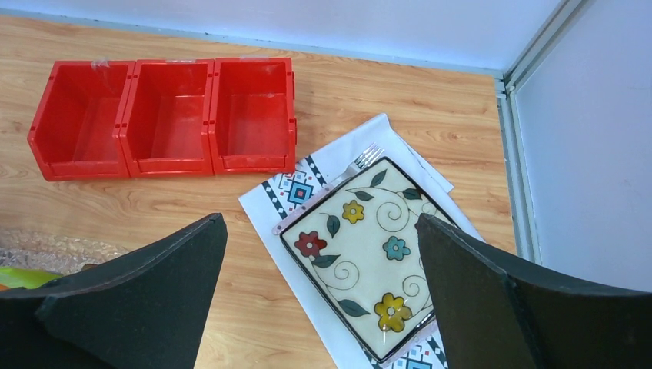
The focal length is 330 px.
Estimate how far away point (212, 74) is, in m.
0.50
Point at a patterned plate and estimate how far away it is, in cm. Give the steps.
Pixel: (351, 245)
Endpoints: (328, 300), (441, 209)
Size in the image = √((441 − 328)² + (300 − 209)²) = 145 px
True size ≈ 21.2 cm
Depth = focal length × true size ÷ size in the image = 330 × 21.2 ÷ 145 = 48.2 cm
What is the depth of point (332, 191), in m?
0.50
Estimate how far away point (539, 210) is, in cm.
54.3
